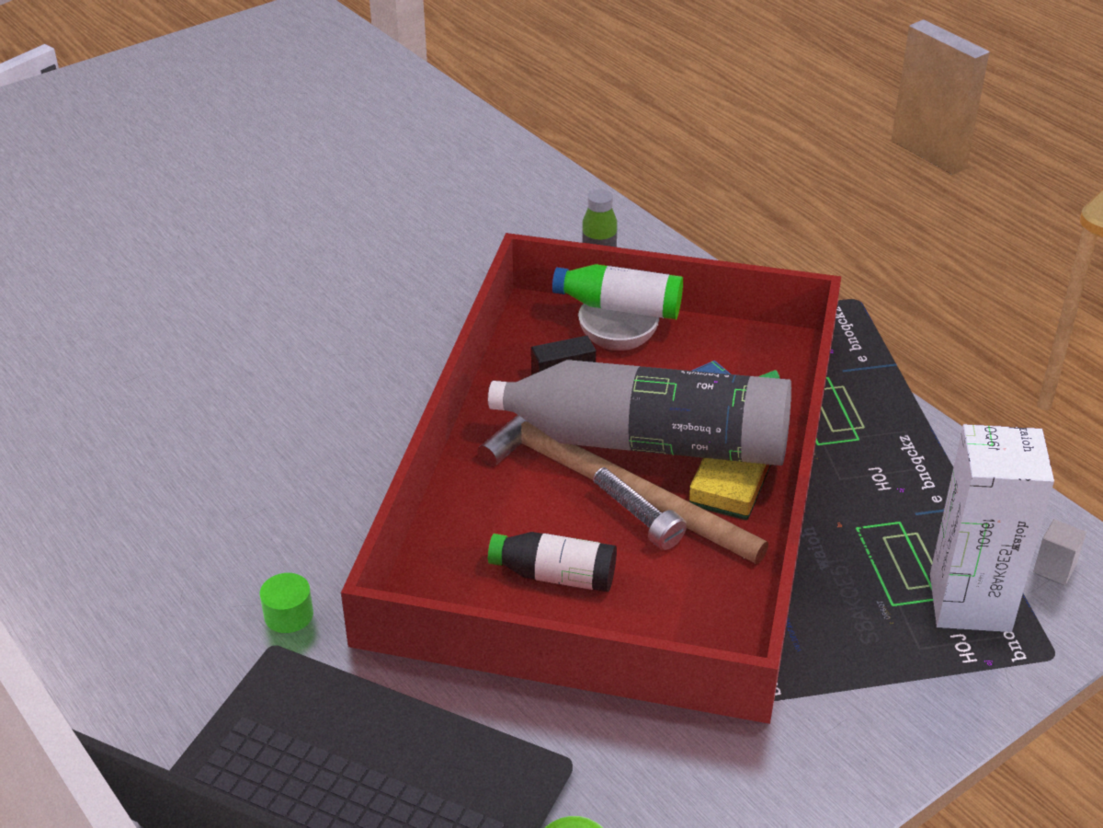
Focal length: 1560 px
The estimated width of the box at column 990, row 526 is 9 cm.
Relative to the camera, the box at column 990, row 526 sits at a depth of 140 cm.
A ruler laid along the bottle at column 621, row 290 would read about 15 cm.
